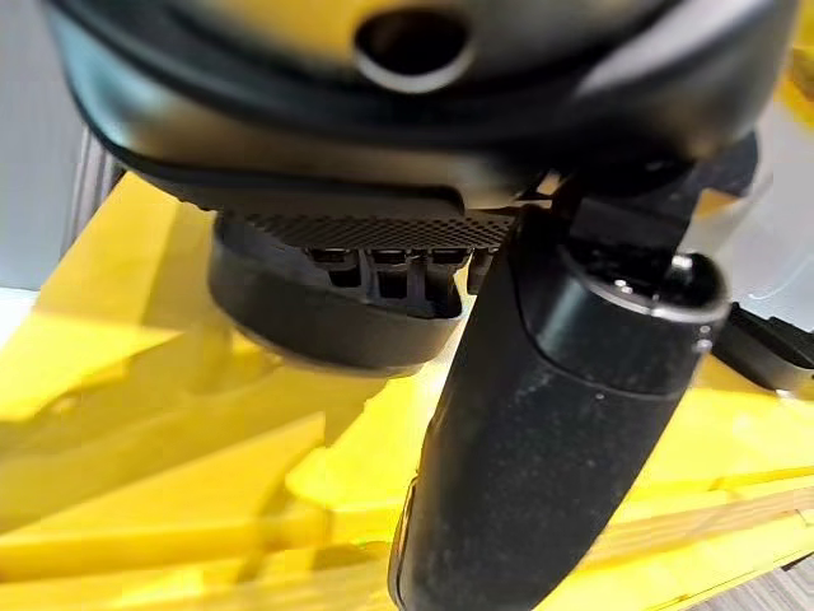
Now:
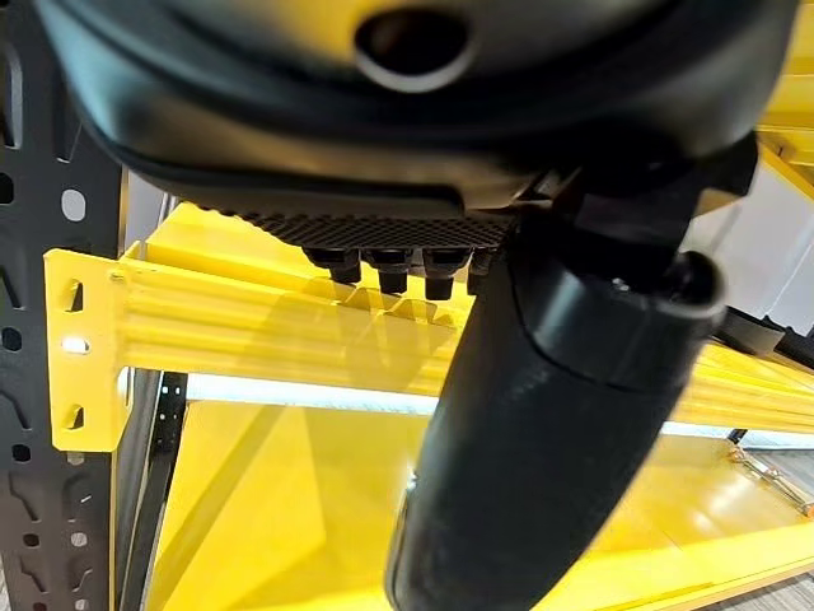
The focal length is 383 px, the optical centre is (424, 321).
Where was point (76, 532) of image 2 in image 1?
out of view
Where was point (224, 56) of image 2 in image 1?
on the gripper
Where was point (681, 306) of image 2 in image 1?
on the gripper
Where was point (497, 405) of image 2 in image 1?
on the gripper
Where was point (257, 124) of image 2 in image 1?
on the gripper
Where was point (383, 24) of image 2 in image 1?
on the gripper
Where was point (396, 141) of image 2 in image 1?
on the gripper
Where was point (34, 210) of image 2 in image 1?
out of view
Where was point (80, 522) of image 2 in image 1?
out of view
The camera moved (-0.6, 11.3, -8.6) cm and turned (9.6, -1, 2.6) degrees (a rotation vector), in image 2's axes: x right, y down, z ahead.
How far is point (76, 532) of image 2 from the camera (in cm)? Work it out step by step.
Same point in image 1: out of view, so can't triangulate
Estimated depth ≈ 22.5 cm
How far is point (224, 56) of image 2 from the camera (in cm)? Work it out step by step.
Same point in image 1: it moves with the camera, so can't triangulate
Estimated depth ≈ 4.7 cm
